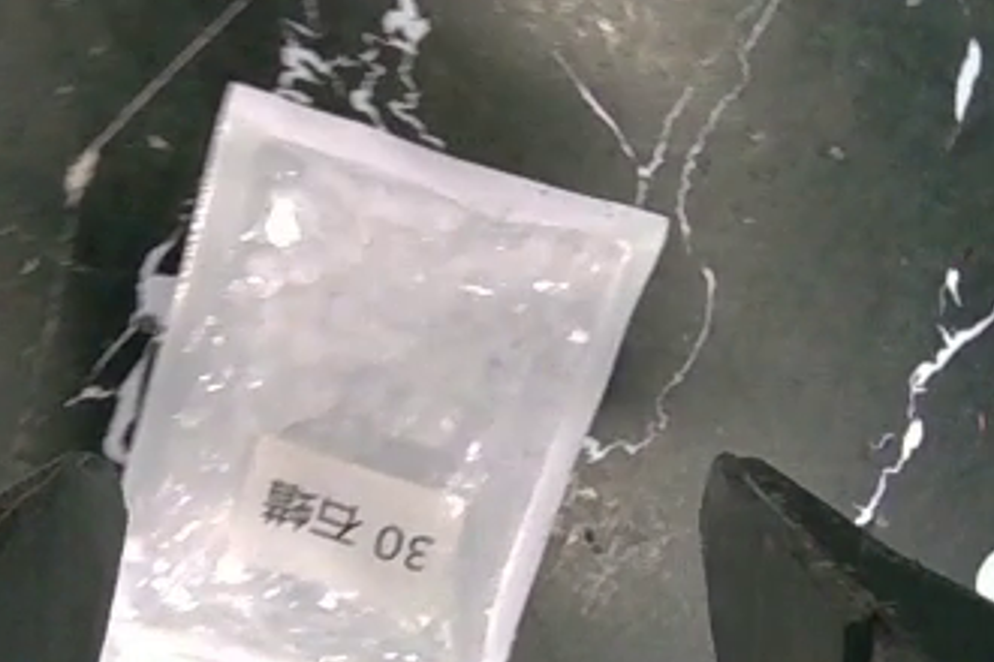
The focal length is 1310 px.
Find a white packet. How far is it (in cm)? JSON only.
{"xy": [402, 308], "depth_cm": 17.5}
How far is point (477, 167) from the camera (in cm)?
17.0
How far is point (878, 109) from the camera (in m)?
0.17
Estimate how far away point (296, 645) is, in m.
0.19
